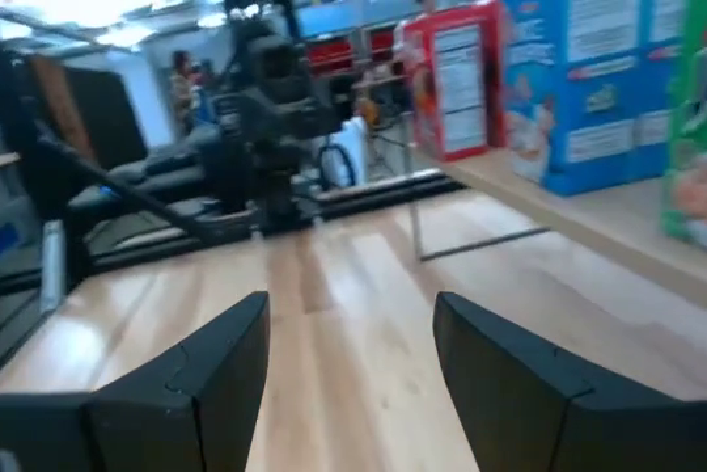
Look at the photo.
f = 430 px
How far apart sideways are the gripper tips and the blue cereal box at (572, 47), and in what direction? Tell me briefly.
About 123 mm right.
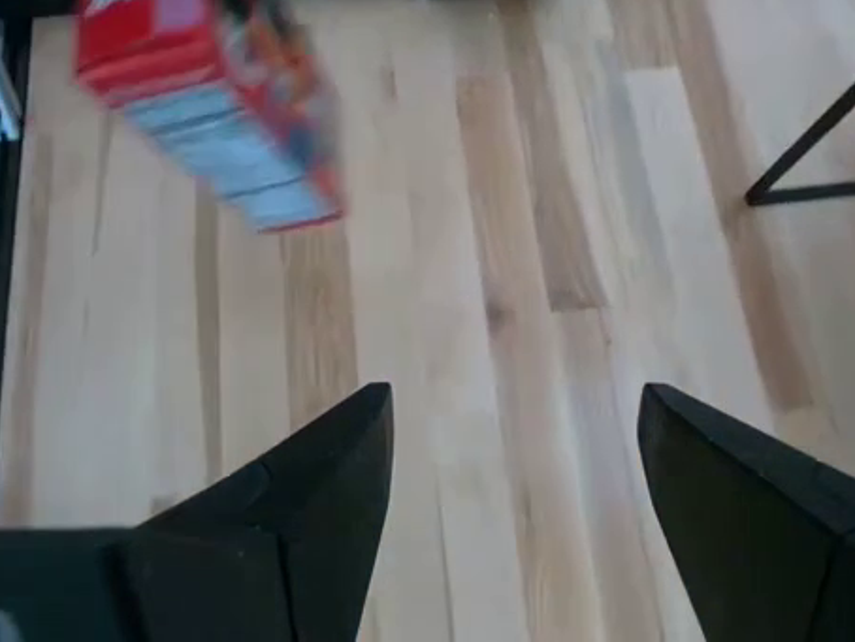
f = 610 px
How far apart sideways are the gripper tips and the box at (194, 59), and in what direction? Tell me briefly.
About 91 mm left.
